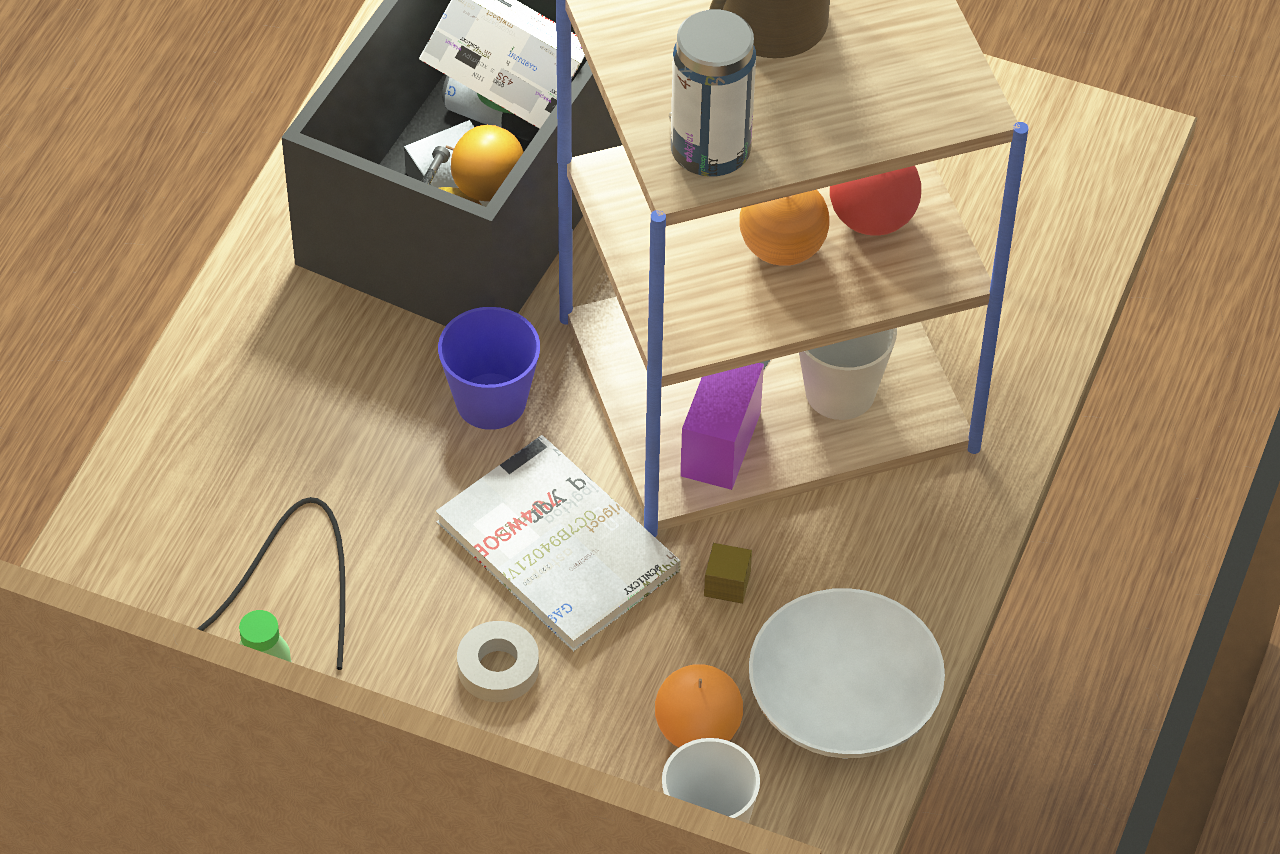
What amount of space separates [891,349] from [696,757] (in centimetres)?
41.6

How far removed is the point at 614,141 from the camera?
3184 millimetres

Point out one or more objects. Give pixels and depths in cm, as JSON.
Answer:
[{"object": "jar", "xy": [713, 93], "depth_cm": 258.9}, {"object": "book", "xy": [558, 542], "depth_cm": 295.4}]

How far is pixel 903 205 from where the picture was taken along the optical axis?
112.34 inches

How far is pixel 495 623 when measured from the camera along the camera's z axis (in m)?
2.903

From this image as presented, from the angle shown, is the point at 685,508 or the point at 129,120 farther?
the point at 129,120

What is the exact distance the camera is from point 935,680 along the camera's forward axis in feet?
9.377

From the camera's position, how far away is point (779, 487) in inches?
117.79

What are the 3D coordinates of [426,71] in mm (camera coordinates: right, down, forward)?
(-193, -321, 3232)

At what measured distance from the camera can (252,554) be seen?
296.3 centimetres

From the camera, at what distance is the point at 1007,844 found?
3.707m

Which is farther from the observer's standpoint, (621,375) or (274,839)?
(621,375)

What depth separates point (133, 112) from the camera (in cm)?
428.8

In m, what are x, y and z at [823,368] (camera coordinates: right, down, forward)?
(0.152, -0.048, 2.965)

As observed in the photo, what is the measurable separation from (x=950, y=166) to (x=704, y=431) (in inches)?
16.99

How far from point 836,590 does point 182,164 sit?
5.185 ft

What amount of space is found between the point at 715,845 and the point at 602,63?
2.297 feet

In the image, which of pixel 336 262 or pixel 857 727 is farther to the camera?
pixel 336 262
